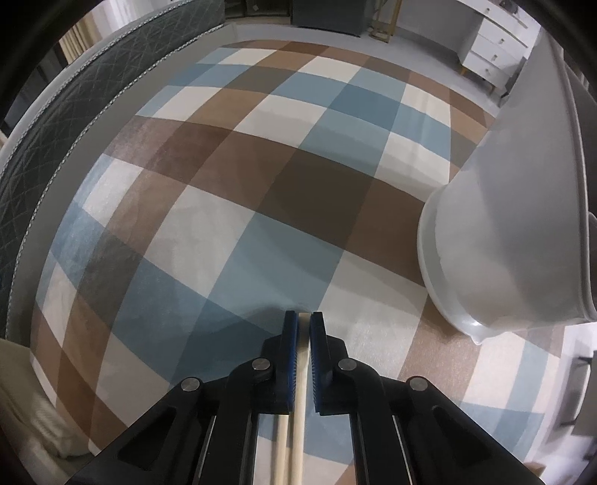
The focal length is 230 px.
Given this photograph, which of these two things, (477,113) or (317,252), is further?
(477,113)

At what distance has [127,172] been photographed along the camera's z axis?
15.8 cm

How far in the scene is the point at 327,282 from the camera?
135 millimetres

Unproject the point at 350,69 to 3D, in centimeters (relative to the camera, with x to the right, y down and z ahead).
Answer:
(5.6, -23.4, 20.9)

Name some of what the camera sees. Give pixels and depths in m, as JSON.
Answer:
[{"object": "checked rug", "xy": [239, 194], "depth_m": 0.150}]

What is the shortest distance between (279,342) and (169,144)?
19.5 cm

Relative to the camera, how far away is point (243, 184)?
153 mm

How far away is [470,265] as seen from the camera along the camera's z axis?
0.280ft

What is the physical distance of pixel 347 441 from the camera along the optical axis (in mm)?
106

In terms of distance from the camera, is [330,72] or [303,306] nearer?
[303,306]

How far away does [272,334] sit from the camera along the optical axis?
125mm

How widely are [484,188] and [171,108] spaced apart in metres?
0.287

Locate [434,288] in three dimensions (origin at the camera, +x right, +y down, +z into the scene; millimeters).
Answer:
(75, 17, 118)

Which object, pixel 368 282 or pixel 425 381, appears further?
pixel 368 282

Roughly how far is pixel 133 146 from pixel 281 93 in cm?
16.3

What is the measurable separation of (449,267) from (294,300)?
0.087 meters

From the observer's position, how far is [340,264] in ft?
0.453

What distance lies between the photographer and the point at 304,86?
19.2 centimetres
